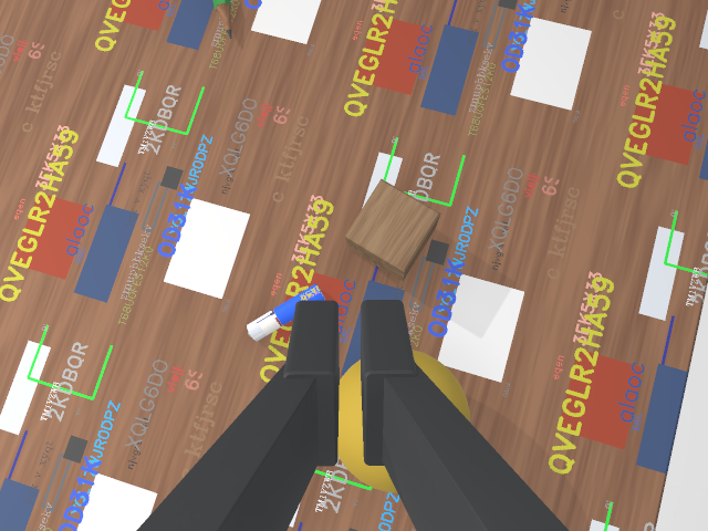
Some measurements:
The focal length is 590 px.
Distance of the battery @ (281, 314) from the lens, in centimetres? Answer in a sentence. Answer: Relative to the camera, the battery @ (281, 314) sits at a depth of 31.5 centimetres.
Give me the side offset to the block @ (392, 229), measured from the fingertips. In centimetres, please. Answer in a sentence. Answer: The left-right offset of the block @ (392, 229) with respect to the end effector is 2.2 centimetres to the right.
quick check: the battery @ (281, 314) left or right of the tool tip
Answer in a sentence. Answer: With the gripper as reference, the battery @ (281, 314) sits to the left.
